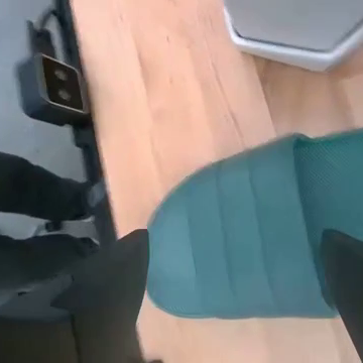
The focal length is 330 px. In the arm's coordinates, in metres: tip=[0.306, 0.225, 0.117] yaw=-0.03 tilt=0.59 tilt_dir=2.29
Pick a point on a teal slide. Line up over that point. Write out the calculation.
Teal slide: at (355, 197)
Going straight down, the gripper lands at: (280, 225)
Offset right in the image ≈ 0.036 m
Offset up in the image ≈ 0.016 m
Image right, in the arm's axes = (cos(yaw), sin(yaw)) = (cos(-0.03), sin(-0.03)) = (1.000, -0.030)
Image up, in the arm's axes = (-sin(yaw), cos(yaw)) = (0.030, 1.000)
Move = offset right * image right + offset up * image up = 0.036 * (1.000, -0.030) + 0.016 * (0.030, 1.000) = (0.036, 0.015) m
Target = tip + move = (0.306, 0.225) + (0.036, 0.015) = (0.342, 0.240) m
Distance to move = sqrt(0.036^2 + 0.015^2) = 0.039 m
Lined up before the move (within 0.02 m)? 0.039 >= 0.02, so no
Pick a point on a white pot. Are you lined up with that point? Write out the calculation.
White pot: at (313, 29)
Going straight down, the gripper lands at: (280, 225)
Offset right in the image ≈ 0.017 m
Offset up in the image ≈ 0.109 m
Image right, in the arm's axes = (cos(yaw), sin(yaw)) = (cos(-0.03), sin(-0.03)) = (1.000, -0.030)
Image up, in the arm's axes = (-sin(yaw), cos(yaw)) = (0.030, 1.000)
Move = offset right * image right + offset up * image up = 0.017 * (1.000, -0.030) + 0.109 * (0.030, 1.000) = (0.020, 0.108) m
Target = tip + move = (0.306, 0.225) + (0.020, 0.108) = (0.326, 0.333) m
Distance to move = sqrt(0.020^2 + 0.108^2) = 0.110 m
Lined up (within 0.02 m)? 0.110 >= 0.02, so no
